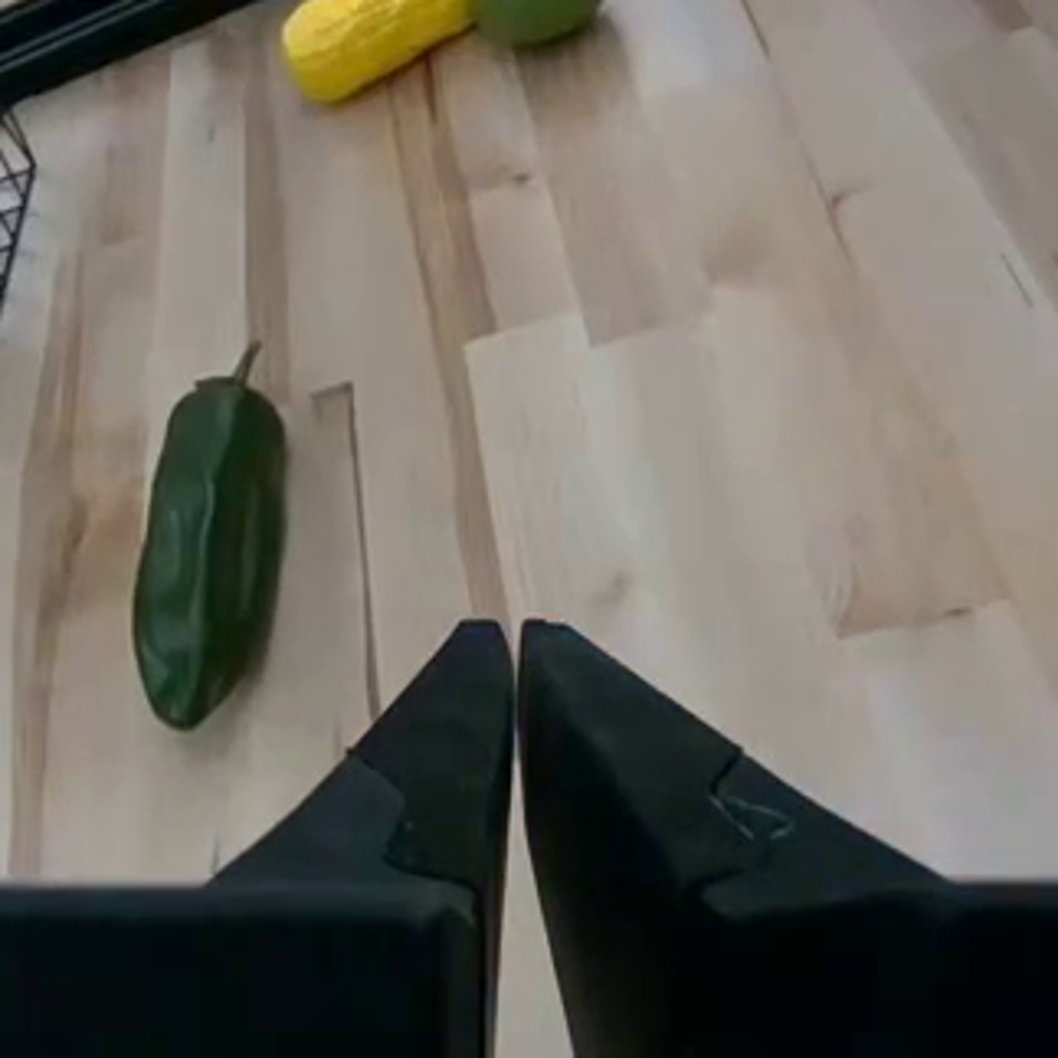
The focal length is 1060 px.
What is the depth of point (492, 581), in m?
0.330
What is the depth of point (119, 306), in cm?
46.9
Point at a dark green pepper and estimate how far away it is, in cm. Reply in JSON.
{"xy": [214, 548], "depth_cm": 33.9}
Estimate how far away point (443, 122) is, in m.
0.455
